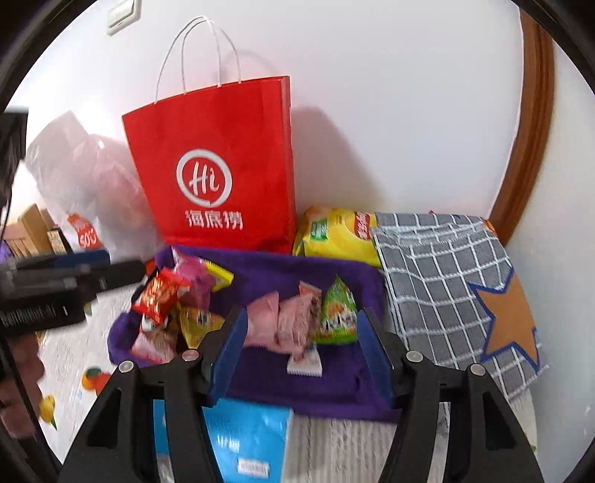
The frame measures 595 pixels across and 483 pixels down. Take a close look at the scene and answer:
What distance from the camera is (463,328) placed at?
24.5 centimetres

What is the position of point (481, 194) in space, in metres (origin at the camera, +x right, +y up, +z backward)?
(0.394, 0.128, -0.379)

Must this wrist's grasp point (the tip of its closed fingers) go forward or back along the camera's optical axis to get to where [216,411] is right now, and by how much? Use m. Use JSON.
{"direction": "forward", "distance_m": 0.028}

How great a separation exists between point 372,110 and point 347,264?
251 mm

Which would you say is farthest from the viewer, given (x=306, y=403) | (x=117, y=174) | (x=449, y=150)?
(x=449, y=150)

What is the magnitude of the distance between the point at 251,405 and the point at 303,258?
0.213m

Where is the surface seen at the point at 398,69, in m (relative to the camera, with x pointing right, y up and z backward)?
(0.152, 0.288, -0.249)

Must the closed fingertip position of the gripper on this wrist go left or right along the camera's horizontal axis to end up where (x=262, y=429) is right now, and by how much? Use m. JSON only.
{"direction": "left", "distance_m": 0.034}

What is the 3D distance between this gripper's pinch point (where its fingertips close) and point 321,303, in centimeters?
18.1

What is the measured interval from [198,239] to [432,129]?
1.446ft

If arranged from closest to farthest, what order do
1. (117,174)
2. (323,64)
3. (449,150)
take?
1. (323,64)
2. (117,174)
3. (449,150)

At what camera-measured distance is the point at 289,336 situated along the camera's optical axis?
25.0 centimetres

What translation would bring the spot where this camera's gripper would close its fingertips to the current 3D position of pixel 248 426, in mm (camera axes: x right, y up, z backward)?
(-46, -111, -20)

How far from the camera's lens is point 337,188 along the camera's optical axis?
0.403 m

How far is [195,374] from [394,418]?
0.765ft

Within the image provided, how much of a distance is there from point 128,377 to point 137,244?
369mm

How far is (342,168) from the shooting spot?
0.376 metres

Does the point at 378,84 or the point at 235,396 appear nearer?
the point at 235,396

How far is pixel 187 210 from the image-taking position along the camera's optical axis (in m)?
0.305

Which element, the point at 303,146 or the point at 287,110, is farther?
the point at 303,146

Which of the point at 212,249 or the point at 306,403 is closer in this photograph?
the point at 306,403

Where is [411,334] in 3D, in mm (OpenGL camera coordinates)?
(120, -90, -221)

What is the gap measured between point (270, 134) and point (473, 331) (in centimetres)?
36.3

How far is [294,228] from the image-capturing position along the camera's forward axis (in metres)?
0.364

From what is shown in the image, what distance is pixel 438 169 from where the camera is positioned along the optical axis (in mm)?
359

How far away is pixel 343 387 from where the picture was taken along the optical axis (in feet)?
0.720

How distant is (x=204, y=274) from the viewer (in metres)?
0.285
